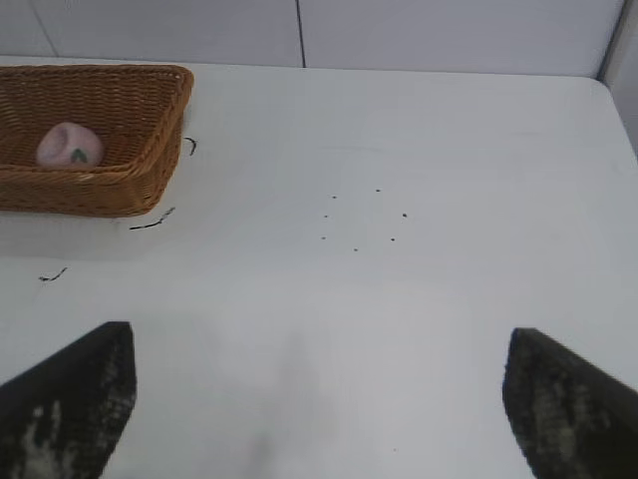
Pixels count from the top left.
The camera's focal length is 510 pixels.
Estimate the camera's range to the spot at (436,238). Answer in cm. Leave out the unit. 49
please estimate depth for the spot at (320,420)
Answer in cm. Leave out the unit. 37
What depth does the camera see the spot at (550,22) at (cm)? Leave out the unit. 63
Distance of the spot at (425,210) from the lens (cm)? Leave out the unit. 51
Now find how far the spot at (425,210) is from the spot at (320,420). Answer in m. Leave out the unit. 0.24
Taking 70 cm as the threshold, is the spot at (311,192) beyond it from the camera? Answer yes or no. No.
